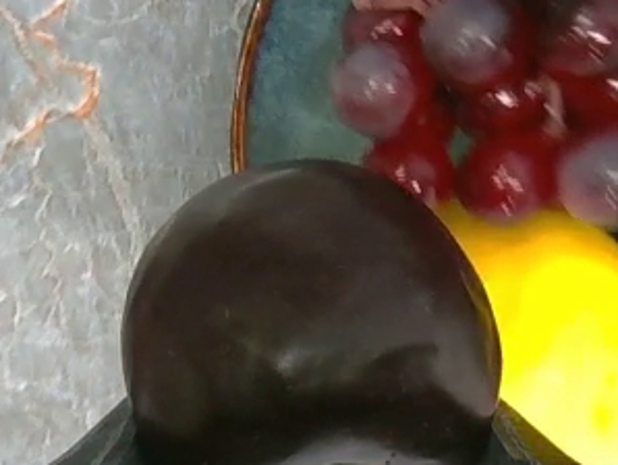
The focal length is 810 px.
Q: How far into the scene is the surface at (581,187), counting from the camera? Roughly is fine.
A: 6 inches
Q: how far away is the surface at (260,175) from the surface at (341,308)
Roughly is fine.
A: 1 inch
Q: In this picture, how far from the camera is the surface at (341,308)? Roughly is fine.
A: 5 inches
Q: How much further from the lens than the surface at (260,175) is the surface at (351,71)? Roughly is fine.
A: 1 inch
Q: So how far away from us is the surface at (351,432) in this picture? Roughly is fine.
A: 5 inches
Q: What's nearer the camera in this picture, the surface at (573,277) or the surface at (239,370)?
A: the surface at (239,370)
Q: Please estimate how far the surface at (581,187) lies from the surface at (351,432). Roughly is fine.
A: 3 inches
